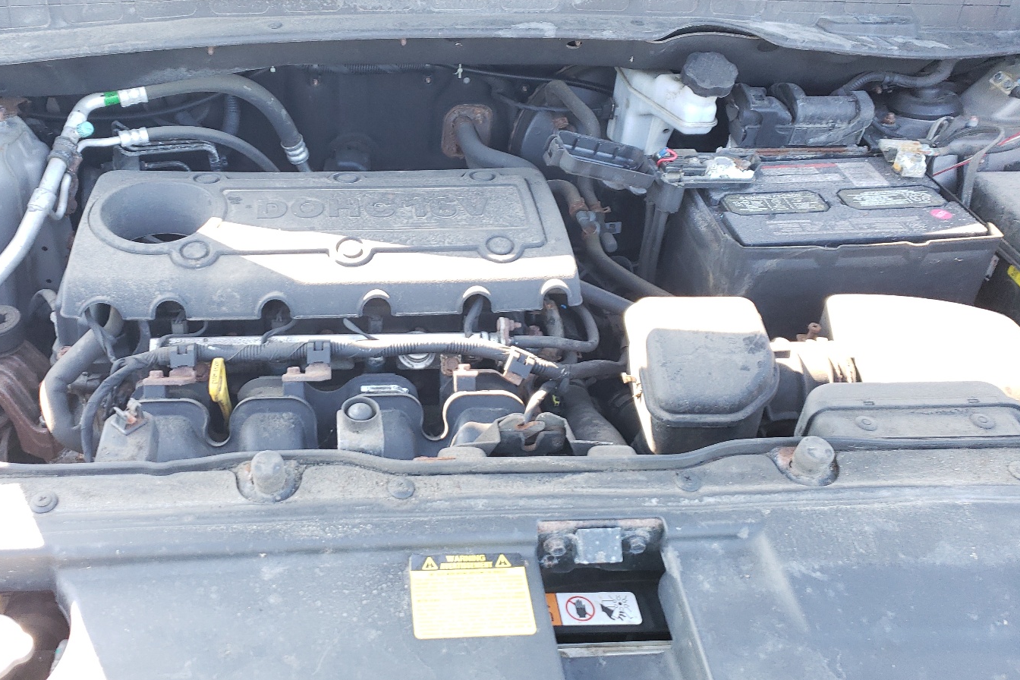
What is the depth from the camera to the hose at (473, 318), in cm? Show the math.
Edges: (478, 294), (468, 336)
Real size across the line of sight ~ 4.2 cm
Apparent size = sqrt((478 - 468)**2 + (336 - 294)**2) = 43 px
Focal length ~ 910 px
Depth = focal length * real size / apparent size = 910 * 4.2 / 43 = 88.9 cm
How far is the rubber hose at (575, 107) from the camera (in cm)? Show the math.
Edges: (552, 80), (599, 137)
Real size across the line of sight ~ 8.5 cm
Apparent size = sqrt((599 - 552)**2 + (137 - 80)**2) = 74 px
Depth = focal length * real size / apparent size = 910 * 8.5 / 74 = 104.5 cm
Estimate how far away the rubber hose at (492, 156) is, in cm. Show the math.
Edges: (460, 116), (533, 168)
Real size across the line of sight ~ 10.5 cm
Apparent size = sqrt((533 - 460)**2 + (168 - 116)**2) = 90 px
Depth = focal length * real size / apparent size = 910 * 10.5 / 90 = 106.2 cm
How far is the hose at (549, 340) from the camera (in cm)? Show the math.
Edges: (513, 344), (586, 307)
Real size across the line of sight ~ 8.0 cm
Apparent size = sqrt((586 - 513)**2 + (344 - 307)**2) = 82 px
Depth = focal length * real size / apparent size = 910 * 8.0 / 82 = 88.8 cm
